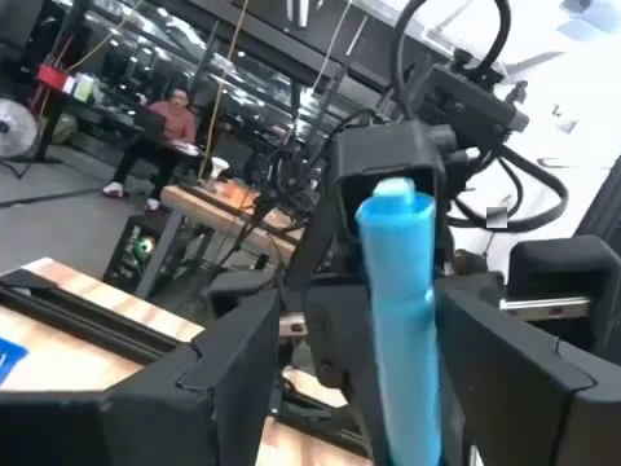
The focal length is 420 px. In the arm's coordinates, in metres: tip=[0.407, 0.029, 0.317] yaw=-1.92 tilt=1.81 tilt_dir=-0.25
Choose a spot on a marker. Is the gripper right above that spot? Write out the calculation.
Marker: at (401, 325)
Spot straight below the gripper: (362, 310)
Error right in the picture ≈ 0.010 m
Error up in the picture ≈ -0.004 m
Picture right, in the arm's axes = (cos(yaw), sin(yaw)) = (cos(-1.92), sin(-1.92)) = (-0.342, -0.940)
Picture up, in the arm's axes = (-sin(yaw), cos(yaw)) = (0.940, -0.342)
Move = error right · picture right + error up · picture up = 0.010 · (-0.342, -0.940) + (-0.004) · (0.940, -0.342) = (-0.007, -0.008) m
Goal = tip + move = (0.407, 0.029) + (-0.007, -0.008) = (0.400, 0.021) m
Distance to move = √((-0.007)² + (-0.008)²) = 0.011 m
Lined up (within 0.02 m)? 0.011 < 0.02, so yes
